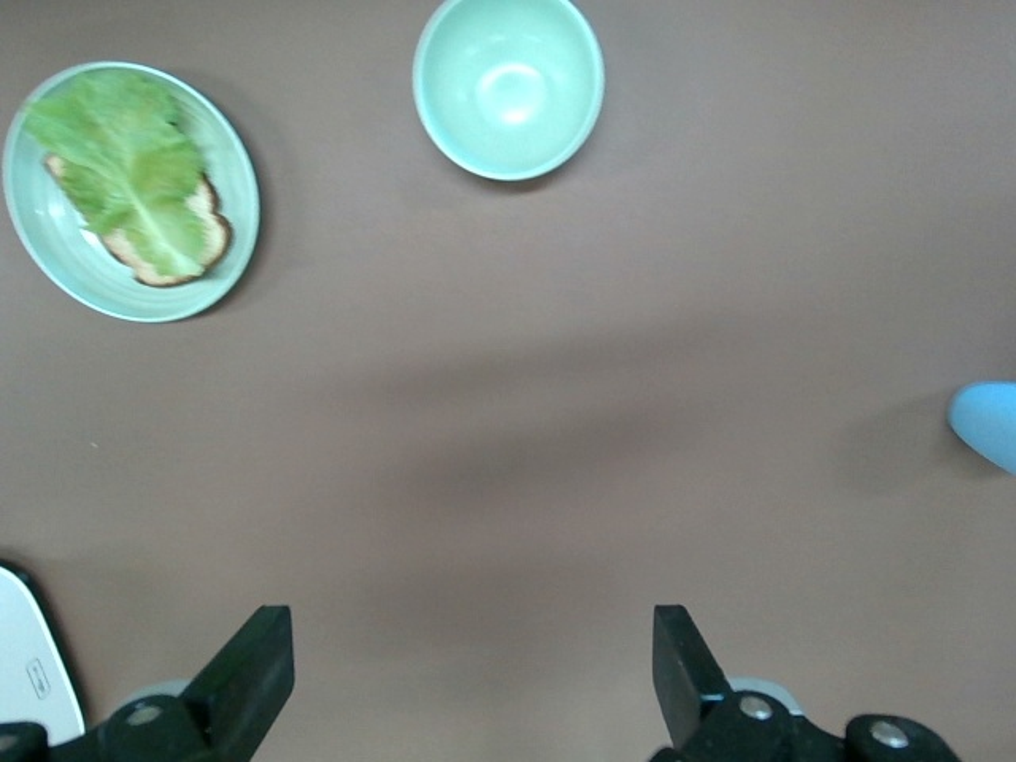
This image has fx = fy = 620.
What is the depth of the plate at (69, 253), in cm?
52.0
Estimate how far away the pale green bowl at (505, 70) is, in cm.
45.6
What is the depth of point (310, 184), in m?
0.509
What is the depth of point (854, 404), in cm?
55.1
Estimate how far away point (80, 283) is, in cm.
51.3
